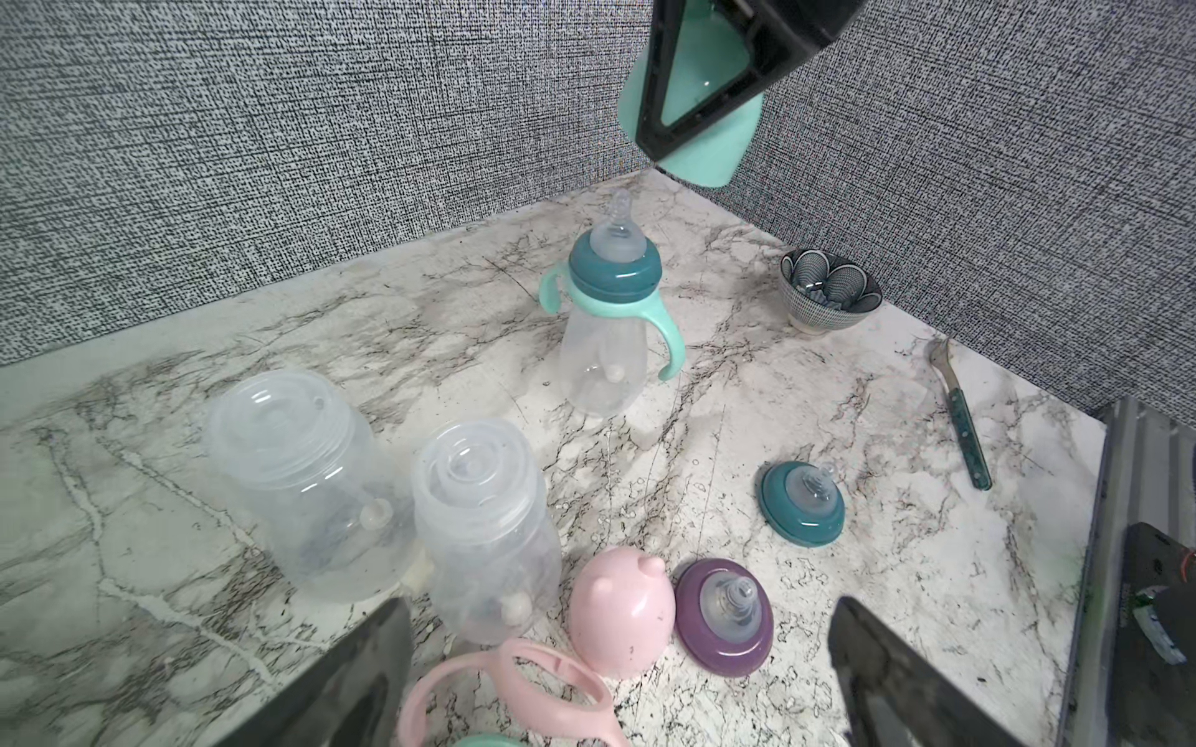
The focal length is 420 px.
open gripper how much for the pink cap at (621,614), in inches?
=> 2.4 in
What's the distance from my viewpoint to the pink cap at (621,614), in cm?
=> 23.0 cm
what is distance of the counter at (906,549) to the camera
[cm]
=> 32.8 cm
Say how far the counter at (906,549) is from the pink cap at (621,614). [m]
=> 0.246 m
